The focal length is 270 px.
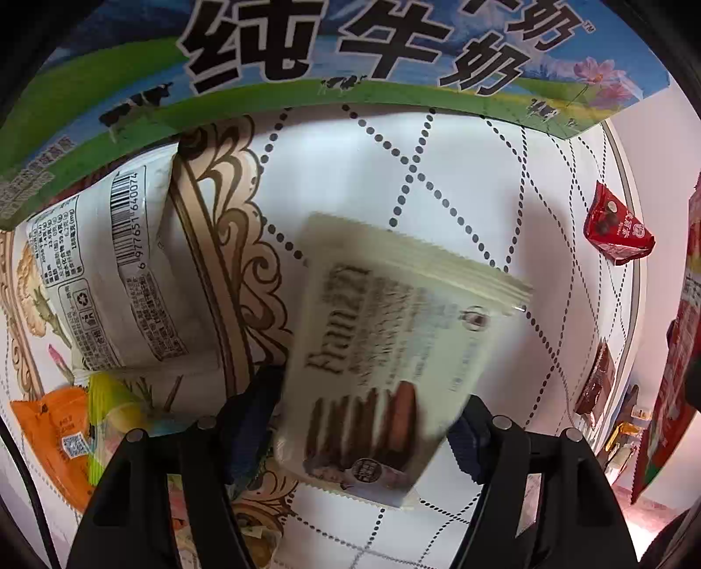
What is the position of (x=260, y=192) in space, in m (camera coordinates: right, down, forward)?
(-0.036, -0.040, 0.095)

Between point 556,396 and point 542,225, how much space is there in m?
0.137

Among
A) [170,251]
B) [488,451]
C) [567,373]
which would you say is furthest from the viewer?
[567,373]

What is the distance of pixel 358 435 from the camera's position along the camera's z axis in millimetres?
79

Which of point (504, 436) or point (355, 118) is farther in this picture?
point (355, 118)

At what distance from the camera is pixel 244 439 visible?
6.8cm

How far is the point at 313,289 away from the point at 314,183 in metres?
0.051

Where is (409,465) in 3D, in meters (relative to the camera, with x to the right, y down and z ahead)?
(0.019, 0.058, 0.079)

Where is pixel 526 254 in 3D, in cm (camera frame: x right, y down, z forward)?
(10.4, -2.6, 13.7)

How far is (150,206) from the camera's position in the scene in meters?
0.080

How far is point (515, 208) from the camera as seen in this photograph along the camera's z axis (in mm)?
133

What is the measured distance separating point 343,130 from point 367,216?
41 mm

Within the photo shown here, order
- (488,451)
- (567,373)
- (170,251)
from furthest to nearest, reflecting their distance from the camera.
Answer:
1. (567,373)
2. (170,251)
3. (488,451)

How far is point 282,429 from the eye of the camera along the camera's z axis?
8.3 cm

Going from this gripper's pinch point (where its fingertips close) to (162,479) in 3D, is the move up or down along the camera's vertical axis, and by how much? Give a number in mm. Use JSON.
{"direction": "down", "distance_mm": 21}

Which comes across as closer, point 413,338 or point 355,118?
point 413,338

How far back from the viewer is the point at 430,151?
0.113 m

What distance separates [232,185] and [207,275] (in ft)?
0.120

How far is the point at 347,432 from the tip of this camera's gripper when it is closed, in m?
0.052

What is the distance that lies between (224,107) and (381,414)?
114 millimetres

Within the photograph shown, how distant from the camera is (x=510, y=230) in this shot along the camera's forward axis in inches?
5.19

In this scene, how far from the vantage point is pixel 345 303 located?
7.2 centimetres

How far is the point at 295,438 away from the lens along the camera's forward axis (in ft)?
0.271

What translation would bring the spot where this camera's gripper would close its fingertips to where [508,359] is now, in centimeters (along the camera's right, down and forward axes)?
(9.1, 0.2, 0.6)

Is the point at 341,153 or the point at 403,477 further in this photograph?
the point at 341,153

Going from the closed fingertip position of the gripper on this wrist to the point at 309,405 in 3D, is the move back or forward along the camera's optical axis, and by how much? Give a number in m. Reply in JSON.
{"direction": "back", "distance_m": 0.050}

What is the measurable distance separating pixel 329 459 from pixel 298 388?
0.095 feet
